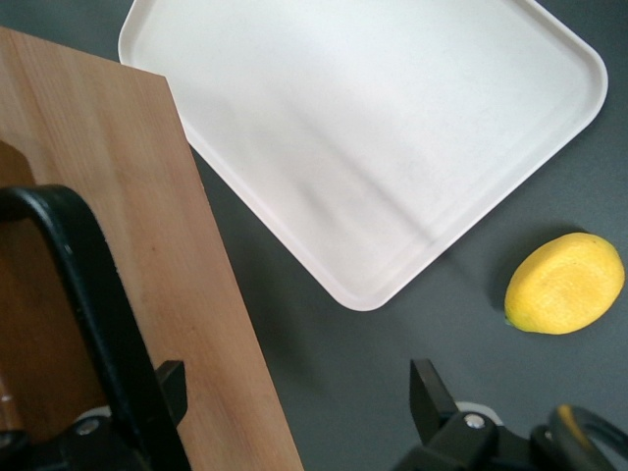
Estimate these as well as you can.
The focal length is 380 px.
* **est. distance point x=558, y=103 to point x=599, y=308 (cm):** 14.5
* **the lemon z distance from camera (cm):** 25.5
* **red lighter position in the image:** not in the image
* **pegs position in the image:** no pegs in view
